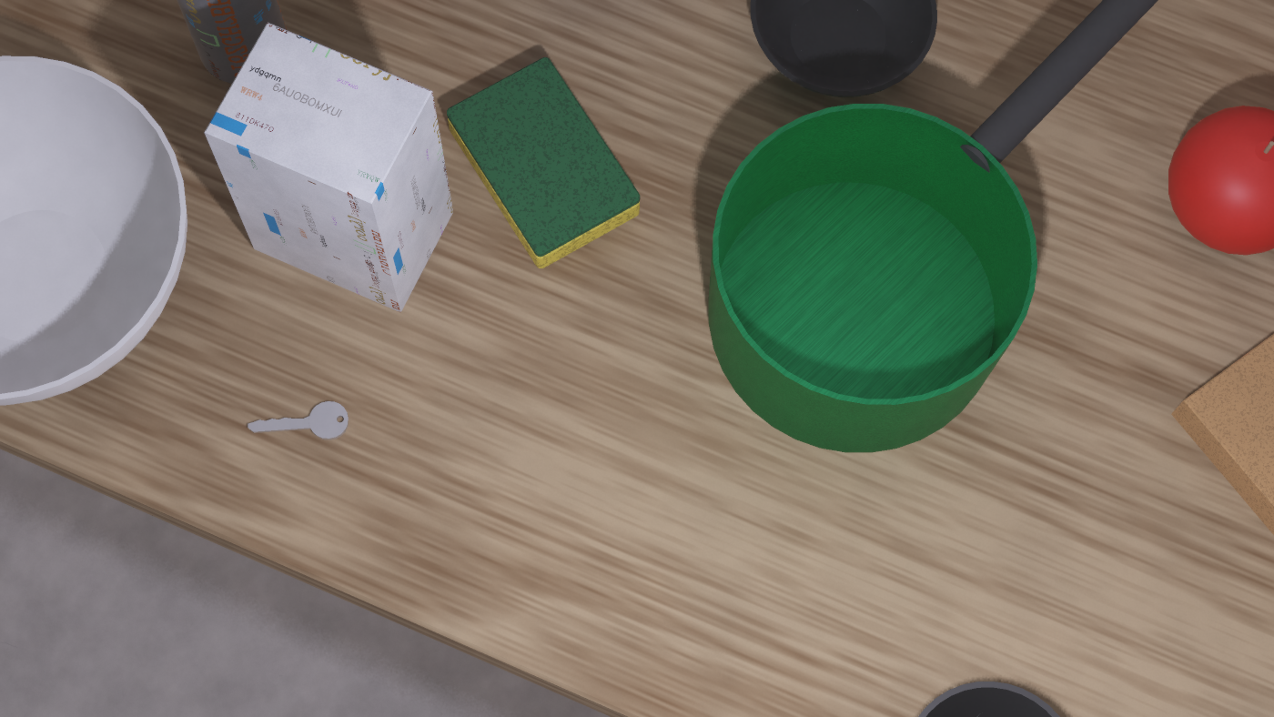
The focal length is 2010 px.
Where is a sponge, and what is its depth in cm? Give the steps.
Pixel: (543, 162)
Edge pixels: (494, 84), (594, 239)
Size in the image = √((594 - 494)² + (239 - 84)²) = 184 px
True size ≈ 10.8 cm
Depth = focal length · true size / size in the image = 2010 · 10.8 / 184 = 118.0 cm
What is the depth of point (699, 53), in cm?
119.4
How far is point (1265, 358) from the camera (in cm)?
110.9
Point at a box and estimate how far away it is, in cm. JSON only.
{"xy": [333, 166], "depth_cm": 99.7}
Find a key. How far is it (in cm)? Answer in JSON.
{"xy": [315, 422], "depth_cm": 111.2}
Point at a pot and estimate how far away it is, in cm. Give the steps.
Pixel: (884, 258)
Edge pixels: (771, 134), (1036, 244)
Size in the image = √((1036 - 771)² + (244 - 134)²) = 287 px
True size ≈ 15.2 cm
Depth = focal length · true size / size in the image = 2010 · 15.2 / 287 = 106.5 cm
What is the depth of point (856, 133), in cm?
110.5
